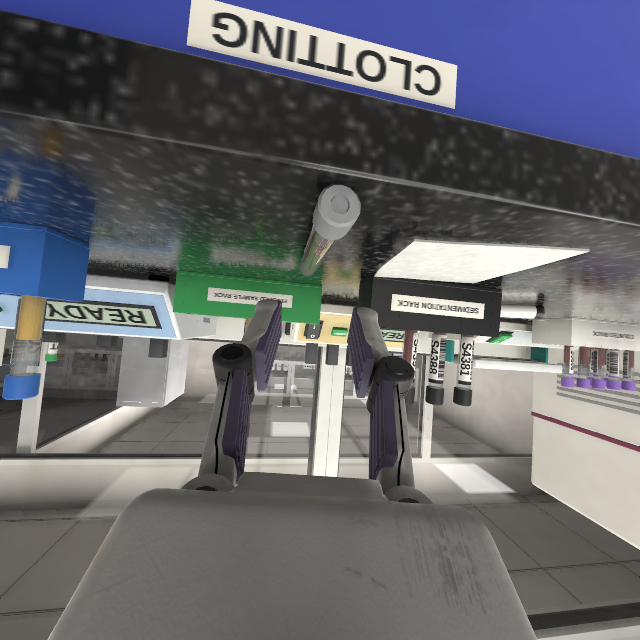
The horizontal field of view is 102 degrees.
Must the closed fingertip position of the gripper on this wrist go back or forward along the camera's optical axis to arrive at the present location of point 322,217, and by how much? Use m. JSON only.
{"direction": "back", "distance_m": 0.045}

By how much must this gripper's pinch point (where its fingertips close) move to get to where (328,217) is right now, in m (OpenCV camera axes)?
(0.006, -0.045, -0.046)

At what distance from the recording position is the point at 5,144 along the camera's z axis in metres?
0.084

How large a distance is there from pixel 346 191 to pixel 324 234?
1.7 centimetres

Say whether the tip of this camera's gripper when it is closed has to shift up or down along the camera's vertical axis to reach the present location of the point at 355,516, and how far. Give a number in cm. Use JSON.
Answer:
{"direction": "down", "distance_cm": 2.8}

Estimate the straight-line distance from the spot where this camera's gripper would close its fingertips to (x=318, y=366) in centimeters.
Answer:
73.1

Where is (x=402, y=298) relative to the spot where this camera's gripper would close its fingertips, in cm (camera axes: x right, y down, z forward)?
(7.3, -2.7, 8.3)

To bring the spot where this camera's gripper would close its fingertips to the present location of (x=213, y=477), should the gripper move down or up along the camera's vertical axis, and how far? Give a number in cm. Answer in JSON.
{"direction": "down", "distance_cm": 3.0}

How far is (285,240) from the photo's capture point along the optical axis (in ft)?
0.509

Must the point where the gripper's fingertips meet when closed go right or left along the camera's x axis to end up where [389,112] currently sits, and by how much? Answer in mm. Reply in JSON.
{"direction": "right", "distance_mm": 27}

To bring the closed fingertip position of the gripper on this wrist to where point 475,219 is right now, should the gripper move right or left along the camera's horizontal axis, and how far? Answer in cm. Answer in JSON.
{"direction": "right", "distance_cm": 7.0}

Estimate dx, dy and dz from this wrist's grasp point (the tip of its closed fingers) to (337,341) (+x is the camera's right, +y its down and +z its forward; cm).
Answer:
(3.4, 3.0, 32.2)

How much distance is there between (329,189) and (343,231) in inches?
0.60

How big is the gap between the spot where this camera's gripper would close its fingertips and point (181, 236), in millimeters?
109

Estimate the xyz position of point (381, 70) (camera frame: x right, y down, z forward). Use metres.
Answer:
(0.026, -0.104, 0.107)

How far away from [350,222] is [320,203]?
1.2cm

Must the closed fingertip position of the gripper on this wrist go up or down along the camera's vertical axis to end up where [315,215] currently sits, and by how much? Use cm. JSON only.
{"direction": "up", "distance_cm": 4.8}

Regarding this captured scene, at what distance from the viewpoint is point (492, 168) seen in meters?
0.094

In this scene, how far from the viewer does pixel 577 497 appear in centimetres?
66.0

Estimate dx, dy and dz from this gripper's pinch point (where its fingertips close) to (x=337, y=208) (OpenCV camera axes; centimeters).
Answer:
(0.9, -4.9, -4.4)
